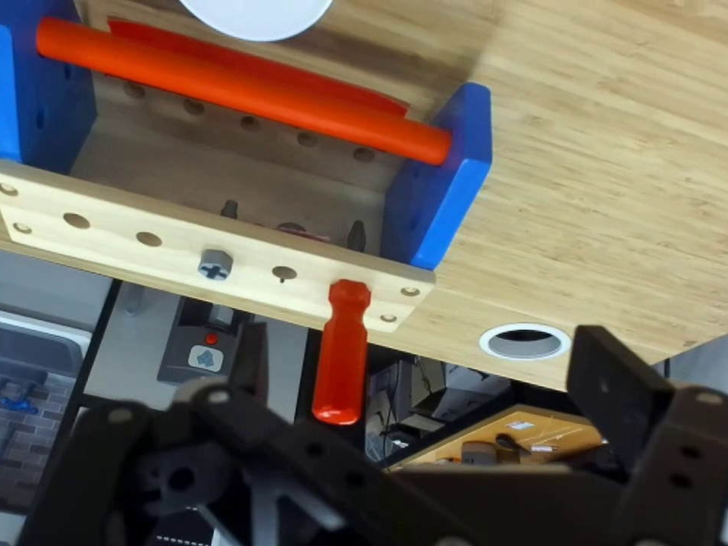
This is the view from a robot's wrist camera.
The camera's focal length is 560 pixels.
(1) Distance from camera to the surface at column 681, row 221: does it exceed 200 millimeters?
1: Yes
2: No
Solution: 1
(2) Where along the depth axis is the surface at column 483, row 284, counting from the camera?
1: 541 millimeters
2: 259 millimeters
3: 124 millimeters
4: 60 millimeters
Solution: 1
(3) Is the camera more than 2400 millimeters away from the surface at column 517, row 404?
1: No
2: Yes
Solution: 1
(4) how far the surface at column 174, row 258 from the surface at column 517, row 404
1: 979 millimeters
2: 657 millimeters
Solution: 1
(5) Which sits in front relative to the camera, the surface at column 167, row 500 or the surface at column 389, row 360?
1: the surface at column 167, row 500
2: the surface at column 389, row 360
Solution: 1
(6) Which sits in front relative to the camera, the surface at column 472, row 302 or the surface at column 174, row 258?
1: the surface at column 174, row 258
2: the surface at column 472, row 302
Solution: 1
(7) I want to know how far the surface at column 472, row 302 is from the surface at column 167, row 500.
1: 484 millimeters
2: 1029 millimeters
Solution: 1
